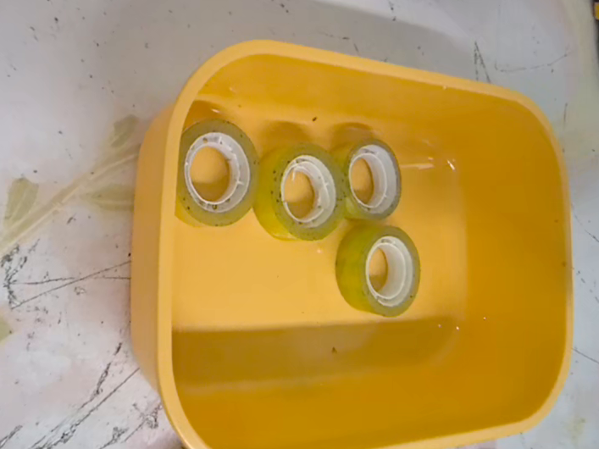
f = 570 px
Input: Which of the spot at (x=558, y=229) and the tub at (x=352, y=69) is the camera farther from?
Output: Out of the spot at (x=558, y=229) and the tub at (x=352, y=69), the one further from the camera is the spot at (x=558, y=229).
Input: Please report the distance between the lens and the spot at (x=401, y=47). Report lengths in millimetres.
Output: The spot at (x=401, y=47) lies at roughly 362 millimeters from the camera.
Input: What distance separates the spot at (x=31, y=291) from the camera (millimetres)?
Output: Measured from the camera, the spot at (x=31, y=291) is 233 millimeters away.
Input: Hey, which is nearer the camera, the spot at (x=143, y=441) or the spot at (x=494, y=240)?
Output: Of the spot at (x=143, y=441) and the spot at (x=494, y=240), the one in front from the camera's view is the spot at (x=143, y=441).
